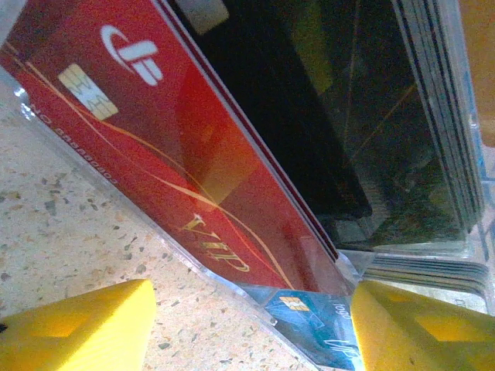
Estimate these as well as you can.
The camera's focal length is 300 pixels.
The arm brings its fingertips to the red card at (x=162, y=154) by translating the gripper 22 mm left, 46 mm up and 1 mm forward.
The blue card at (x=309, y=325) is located 44 mm from the end effector's fingertips.
